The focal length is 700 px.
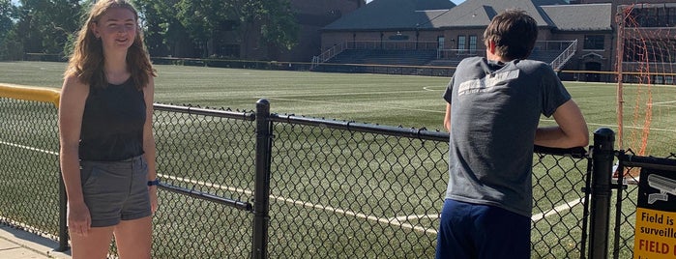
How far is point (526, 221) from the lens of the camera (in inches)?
115

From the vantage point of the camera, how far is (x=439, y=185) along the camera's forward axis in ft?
27.1

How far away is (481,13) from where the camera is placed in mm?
63625

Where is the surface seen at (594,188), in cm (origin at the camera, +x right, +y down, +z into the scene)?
(114, 27, 313)

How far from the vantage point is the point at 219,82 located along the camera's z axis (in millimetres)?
32344

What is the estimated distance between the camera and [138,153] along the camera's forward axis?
12.2 feet

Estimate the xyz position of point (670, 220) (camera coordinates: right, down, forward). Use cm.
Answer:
(139, 38, 294)

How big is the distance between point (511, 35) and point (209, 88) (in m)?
25.4

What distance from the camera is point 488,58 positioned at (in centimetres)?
307

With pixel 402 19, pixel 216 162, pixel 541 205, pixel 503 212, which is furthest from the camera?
pixel 402 19

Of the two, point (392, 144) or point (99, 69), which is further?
point (392, 144)

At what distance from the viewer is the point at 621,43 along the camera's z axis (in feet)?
28.9

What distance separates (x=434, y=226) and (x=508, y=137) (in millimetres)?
3567

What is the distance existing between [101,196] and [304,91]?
23707 millimetres

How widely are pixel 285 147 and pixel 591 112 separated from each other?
1238cm

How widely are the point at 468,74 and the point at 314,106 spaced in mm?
16805

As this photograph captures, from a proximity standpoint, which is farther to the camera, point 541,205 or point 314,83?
point 314,83

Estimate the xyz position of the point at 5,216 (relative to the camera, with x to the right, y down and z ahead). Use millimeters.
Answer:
(-3146, 828, 6641)

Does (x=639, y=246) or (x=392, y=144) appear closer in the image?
(x=639, y=246)

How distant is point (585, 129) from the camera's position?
295cm

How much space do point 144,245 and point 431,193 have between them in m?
4.50

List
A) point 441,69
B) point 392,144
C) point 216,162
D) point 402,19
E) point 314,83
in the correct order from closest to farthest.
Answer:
point 216,162 → point 392,144 → point 314,83 → point 441,69 → point 402,19

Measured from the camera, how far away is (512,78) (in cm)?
284
